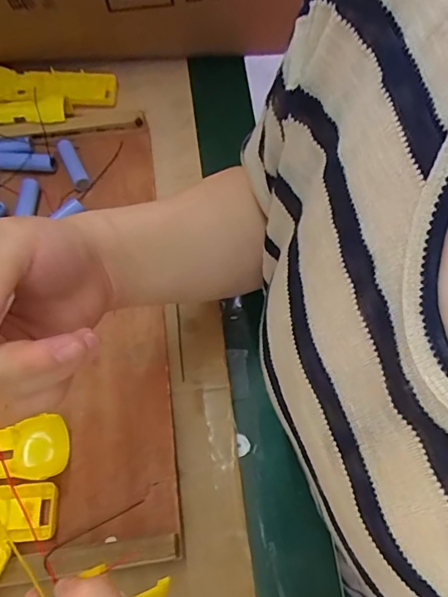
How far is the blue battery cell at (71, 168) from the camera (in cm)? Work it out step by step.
Edges: (60, 139), (86, 190)
Physical span ~ 6.4 cm
Span in the image = sqrt((86 - 60)**2 + (190 - 139)**2) = 57 px
Focal length ~ 480 px
Depth = focal length * physical span / span in the image = 480 * 6.4 / 57 = 53.9 cm
